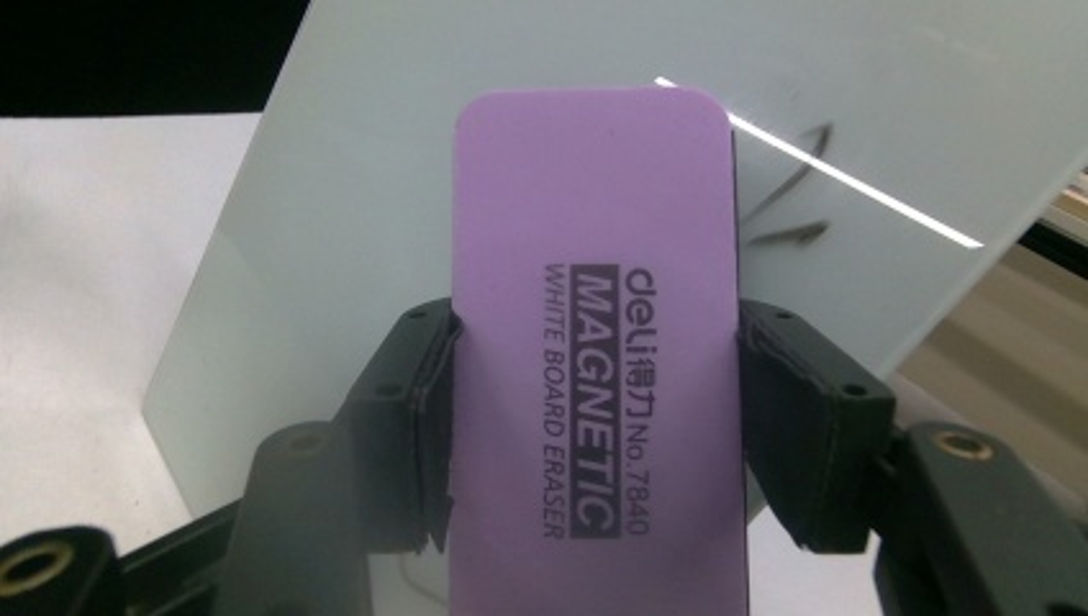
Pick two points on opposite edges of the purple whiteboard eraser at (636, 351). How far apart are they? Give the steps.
Real size ≈ 4.1 cm
Edge pixels: (458, 351), (735, 351)
Size in pixels = 735 − 458 = 277 px
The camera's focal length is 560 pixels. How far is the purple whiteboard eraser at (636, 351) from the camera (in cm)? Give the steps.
Distance from the camera = focal length × real size / size in pixels = 560 × 4.1 / 277 = 8.3 cm
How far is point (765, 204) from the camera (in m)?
0.12
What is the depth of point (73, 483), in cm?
22.8
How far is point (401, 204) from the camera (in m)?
0.17
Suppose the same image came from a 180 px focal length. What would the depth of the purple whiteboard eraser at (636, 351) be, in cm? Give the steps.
Distance from the camera = focal length × real size / size in pixels = 180 × 4.1 / 277 = 2.7 cm
